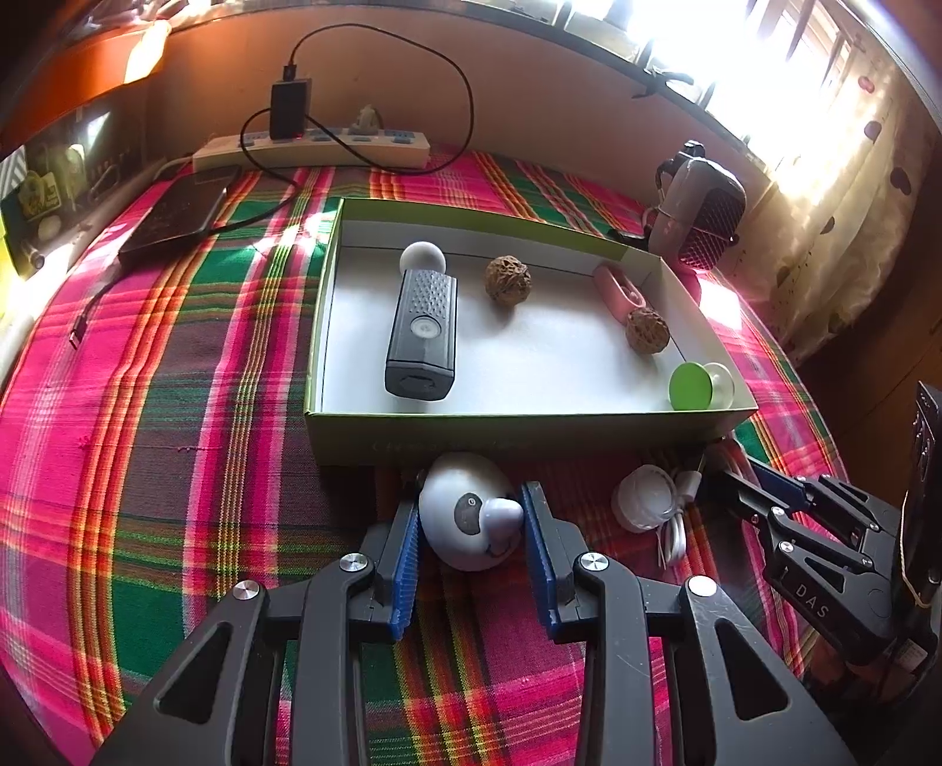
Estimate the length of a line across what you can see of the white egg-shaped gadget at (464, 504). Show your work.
Physical size ≈ 3.9 cm
Endpoints: (442, 455), (493, 566)
Size in pixels = √((493 - 442)² + (566 - 455)²) = 122 px
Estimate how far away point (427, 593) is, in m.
0.111
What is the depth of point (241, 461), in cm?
11.8
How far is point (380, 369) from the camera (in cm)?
15.7
